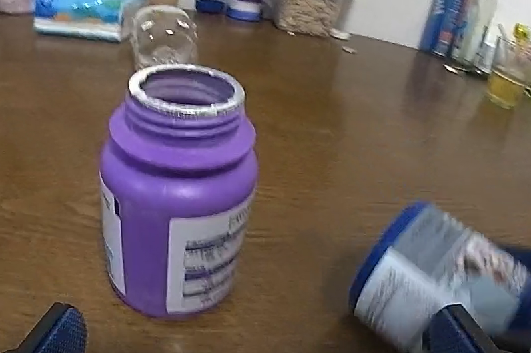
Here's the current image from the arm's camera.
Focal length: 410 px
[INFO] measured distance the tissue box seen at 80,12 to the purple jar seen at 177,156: 42.4 cm
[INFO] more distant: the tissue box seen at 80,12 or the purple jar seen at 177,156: The tissue box
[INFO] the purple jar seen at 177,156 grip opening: 5.7 cm
